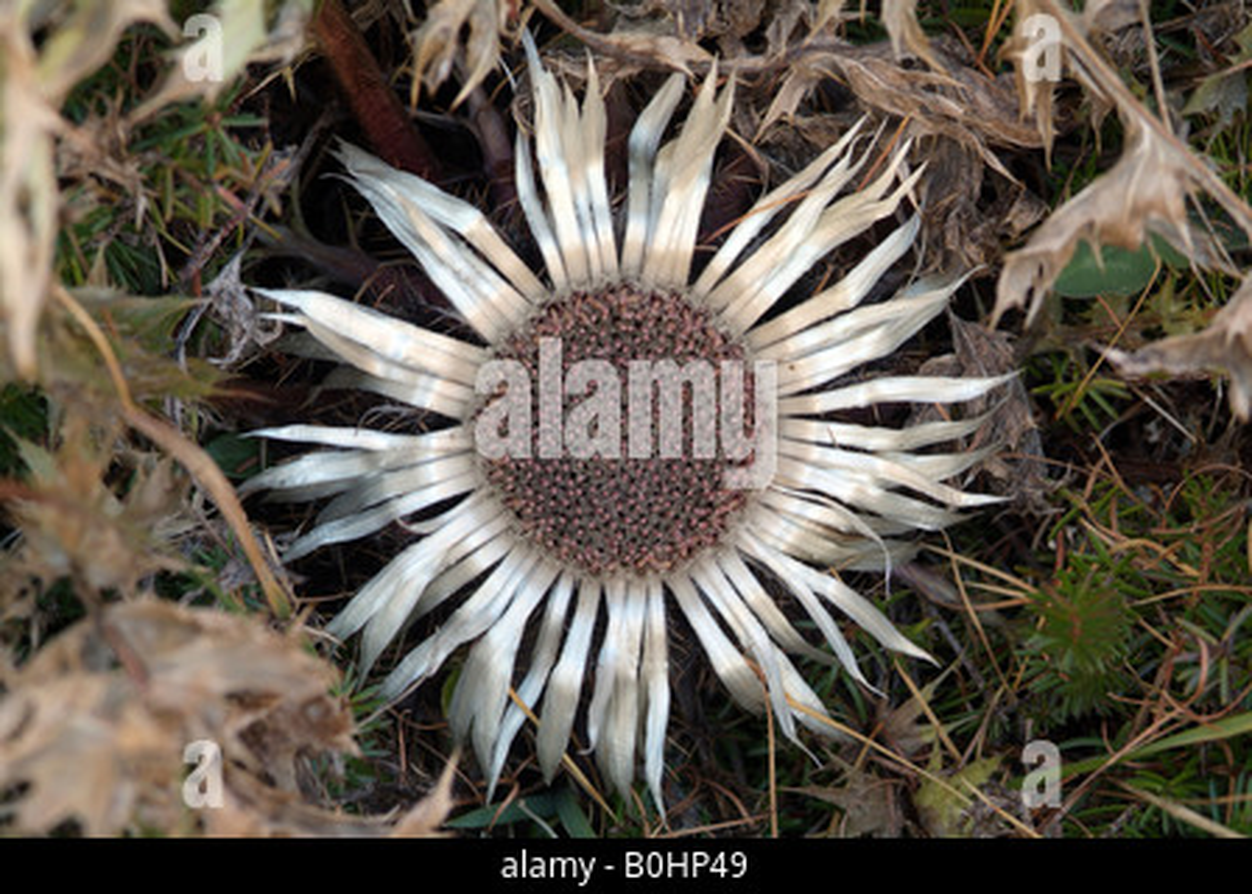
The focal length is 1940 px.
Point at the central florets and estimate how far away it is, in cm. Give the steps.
Pixel: (624, 431)
Edges: (613, 571), (635, 289)
Span in the image = √((635 - 613)² + (571 - 289)²) = 283 px
Actual span ≈ 3.5 cm
Depth = focal length · actual span / span in the image = 1940 · 3.5 / 283 = 24.0 cm
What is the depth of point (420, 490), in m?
0.24
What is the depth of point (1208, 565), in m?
0.24
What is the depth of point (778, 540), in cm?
24.8
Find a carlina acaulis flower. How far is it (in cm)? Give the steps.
Pixel: (630, 434)
Edges: (395, 697), (870, 138)
Span in the image = √((870 - 395)² + (697 - 138)²) = 734 px
Actual span ≈ 9.1 cm
Depth = focal length · actual span / span in the image = 1940 · 9.1 / 734 = 24.1 cm
